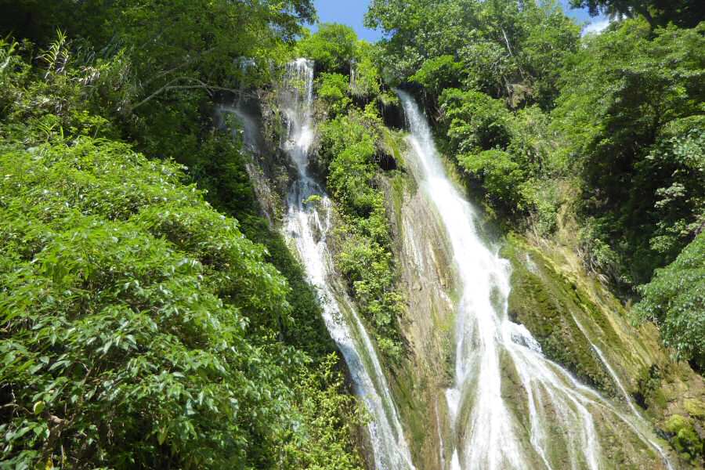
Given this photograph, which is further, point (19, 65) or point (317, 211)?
point (317, 211)

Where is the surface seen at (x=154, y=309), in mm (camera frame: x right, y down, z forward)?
(-1578, 597, 3229)

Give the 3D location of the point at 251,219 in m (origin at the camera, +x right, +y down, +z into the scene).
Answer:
(-2.30, -0.35, 9.16)

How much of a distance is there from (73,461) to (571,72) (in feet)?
56.7

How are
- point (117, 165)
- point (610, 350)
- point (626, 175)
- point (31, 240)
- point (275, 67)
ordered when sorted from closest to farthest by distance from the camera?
point (31, 240), point (117, 165), point (610, 350), point (626, 175), point (275, 67)

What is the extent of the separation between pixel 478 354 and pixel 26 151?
9.25m

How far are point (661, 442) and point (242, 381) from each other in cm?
897

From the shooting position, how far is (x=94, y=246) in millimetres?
3139

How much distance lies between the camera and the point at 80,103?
6.36 m

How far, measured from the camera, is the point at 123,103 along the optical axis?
709 cm

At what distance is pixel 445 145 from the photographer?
704 inches

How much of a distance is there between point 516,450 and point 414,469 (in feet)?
6.73

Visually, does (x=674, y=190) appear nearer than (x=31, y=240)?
No

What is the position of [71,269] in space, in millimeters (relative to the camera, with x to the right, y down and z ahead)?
(-2142, 260, 3086)

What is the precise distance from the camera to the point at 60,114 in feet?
20.0

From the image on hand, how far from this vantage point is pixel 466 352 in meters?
9.78

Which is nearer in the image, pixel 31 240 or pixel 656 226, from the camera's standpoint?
pixel 31 240

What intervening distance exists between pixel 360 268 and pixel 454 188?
7224 mm

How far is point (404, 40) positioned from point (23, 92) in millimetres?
19257

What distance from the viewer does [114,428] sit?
2969 mm

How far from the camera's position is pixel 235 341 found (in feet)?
12.4

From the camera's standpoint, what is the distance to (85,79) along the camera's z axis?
659cm

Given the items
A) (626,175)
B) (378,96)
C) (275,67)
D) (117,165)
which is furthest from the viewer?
(378,96)
